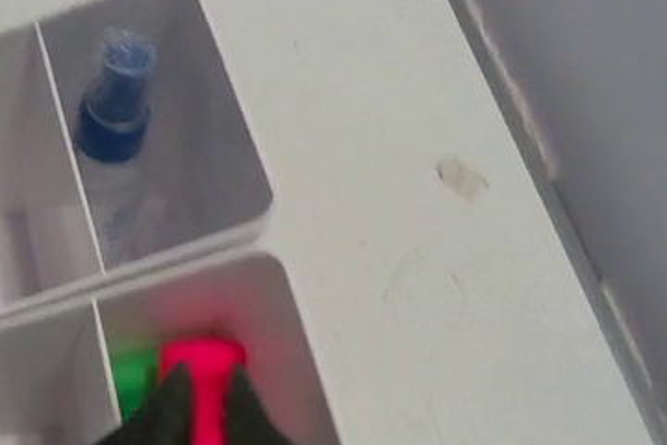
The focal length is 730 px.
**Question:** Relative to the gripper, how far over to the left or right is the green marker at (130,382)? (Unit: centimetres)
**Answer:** 2.7 centimetres left

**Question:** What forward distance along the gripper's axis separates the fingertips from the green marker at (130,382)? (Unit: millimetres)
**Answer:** about 39 millimetres

